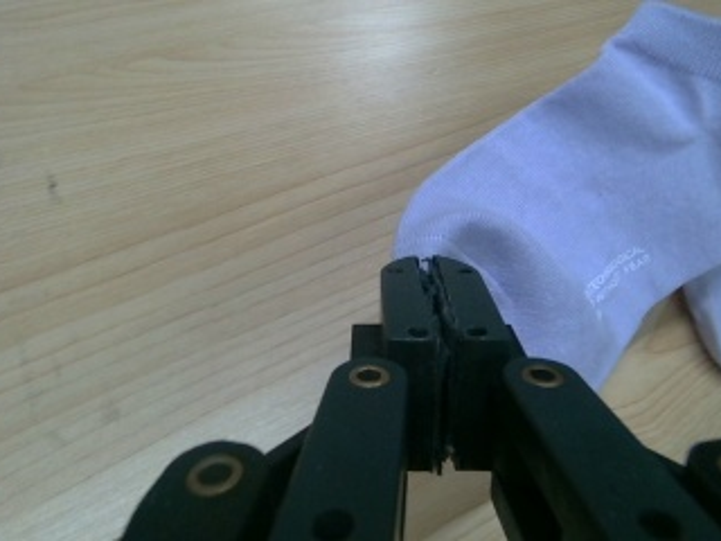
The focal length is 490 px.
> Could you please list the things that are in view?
A black gripper, light purple sock fabric with pale lettering, and a light wood-grain surface are in view.
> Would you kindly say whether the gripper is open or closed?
It looks closed
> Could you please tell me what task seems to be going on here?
Probably picking up or handling clothing
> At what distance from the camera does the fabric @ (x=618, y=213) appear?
approx. 0.159 m
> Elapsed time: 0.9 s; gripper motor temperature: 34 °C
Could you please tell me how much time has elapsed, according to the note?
The elapsed time is 0.9 s.
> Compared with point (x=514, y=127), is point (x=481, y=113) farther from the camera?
yes
